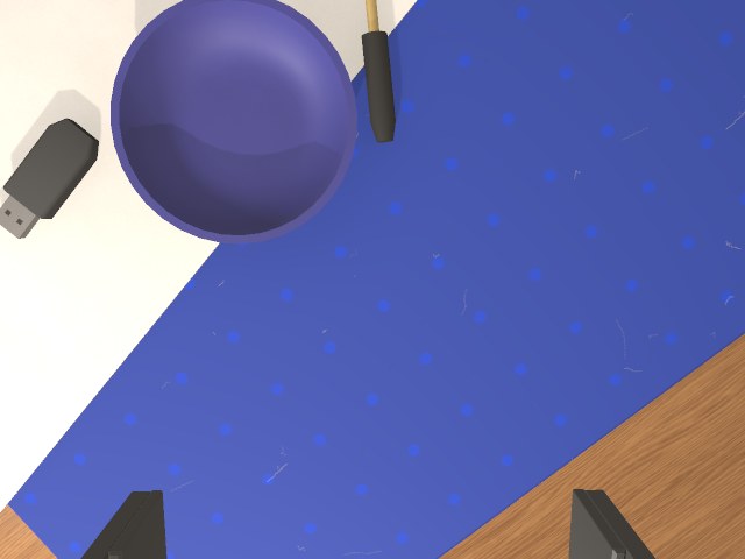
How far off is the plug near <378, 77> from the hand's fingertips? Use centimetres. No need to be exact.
Roughly 16 centimeters
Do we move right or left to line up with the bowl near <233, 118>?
Left
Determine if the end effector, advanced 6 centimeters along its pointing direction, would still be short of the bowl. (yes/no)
Yes
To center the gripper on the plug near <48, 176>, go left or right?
Left
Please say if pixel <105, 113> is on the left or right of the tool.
Left
